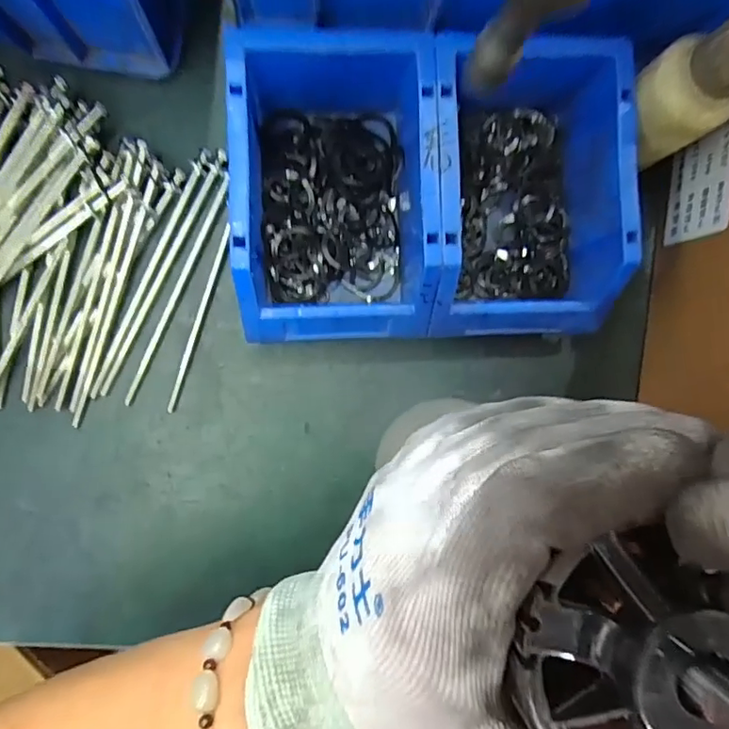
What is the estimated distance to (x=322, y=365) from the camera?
355 millimetres

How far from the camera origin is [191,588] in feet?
1.122

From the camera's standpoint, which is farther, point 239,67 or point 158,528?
point 158,528

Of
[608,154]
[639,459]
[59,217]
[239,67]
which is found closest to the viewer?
[639,459]

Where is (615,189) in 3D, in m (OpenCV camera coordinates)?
(0.135, -0.094, 0.300)

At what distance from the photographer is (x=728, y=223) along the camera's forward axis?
0.302m

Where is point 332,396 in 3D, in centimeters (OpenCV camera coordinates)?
(-2.0, 2.1, 35.6)

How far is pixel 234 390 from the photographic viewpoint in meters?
0.350

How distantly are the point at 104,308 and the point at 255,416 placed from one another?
11.2cm

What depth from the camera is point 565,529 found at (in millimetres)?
120

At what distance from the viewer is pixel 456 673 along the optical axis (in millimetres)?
134

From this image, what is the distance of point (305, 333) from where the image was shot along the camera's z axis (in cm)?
32.7

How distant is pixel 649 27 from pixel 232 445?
1.113 ft

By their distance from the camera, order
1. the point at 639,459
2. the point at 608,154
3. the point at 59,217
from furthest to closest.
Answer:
the point at 59,217, the point at 608,154, the point at 639,459

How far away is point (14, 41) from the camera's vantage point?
315 millimetres

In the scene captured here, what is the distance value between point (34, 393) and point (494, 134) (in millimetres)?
326

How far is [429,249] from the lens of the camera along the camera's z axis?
0.942 feet

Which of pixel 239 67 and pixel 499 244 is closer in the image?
pixel 239 67

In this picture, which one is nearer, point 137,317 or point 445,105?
point 445,105

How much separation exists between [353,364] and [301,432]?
0.178 ft

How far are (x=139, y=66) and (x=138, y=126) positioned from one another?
35 mm

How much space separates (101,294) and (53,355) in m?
0.046

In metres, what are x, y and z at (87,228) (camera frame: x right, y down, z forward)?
(-0.167, -0.082, 0.335)
